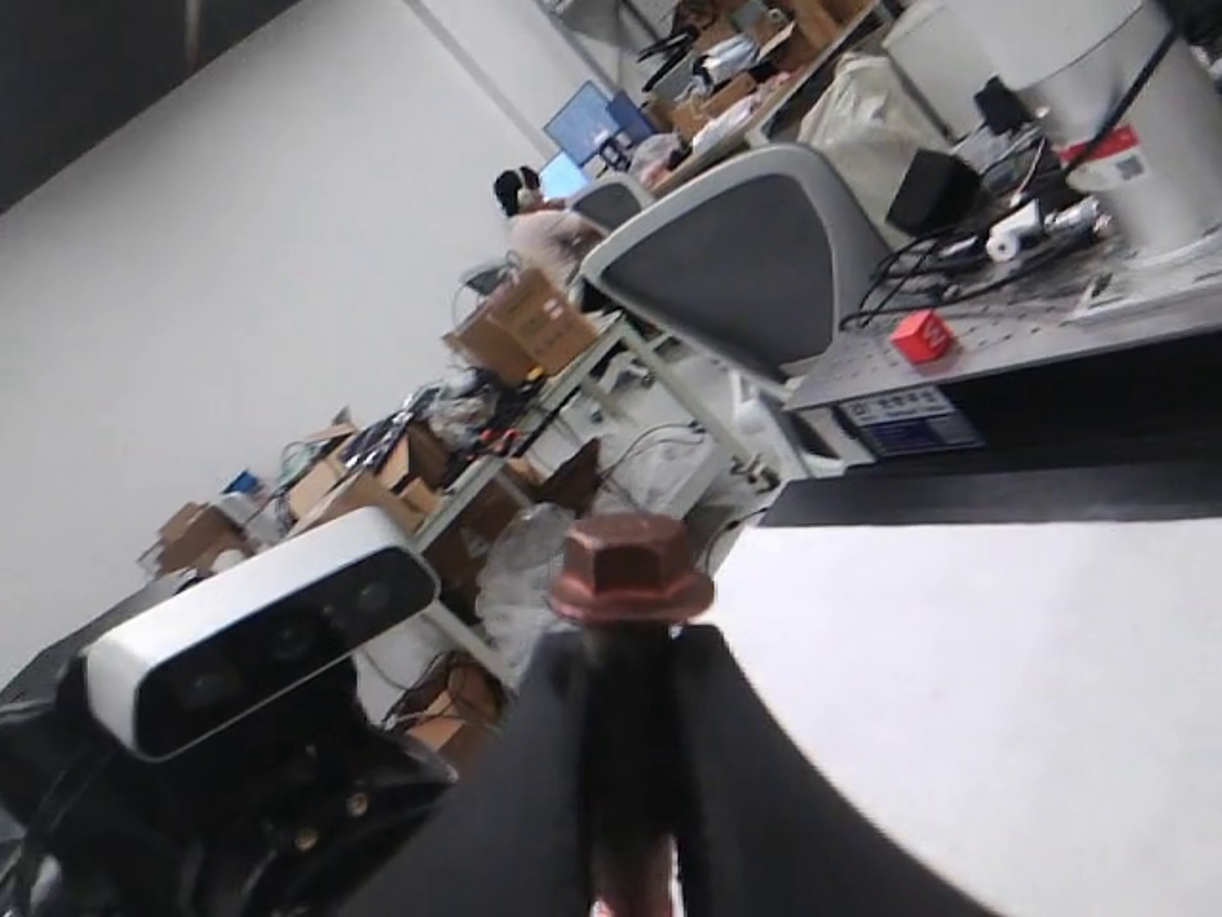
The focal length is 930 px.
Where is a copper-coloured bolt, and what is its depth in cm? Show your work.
Position in the image: (631, 572)
Edge pixels: (562, 569), (697, 569)
Size in pixels = 697 - 562 = 135 px
True size ~ 1.5 cm
Distance from the camera = focal length * true size / size in pixels = 930 * 1.5 / 135 = 10.3 cm
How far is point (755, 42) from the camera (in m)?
3.11
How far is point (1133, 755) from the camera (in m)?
0.44
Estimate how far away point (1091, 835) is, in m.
0.42
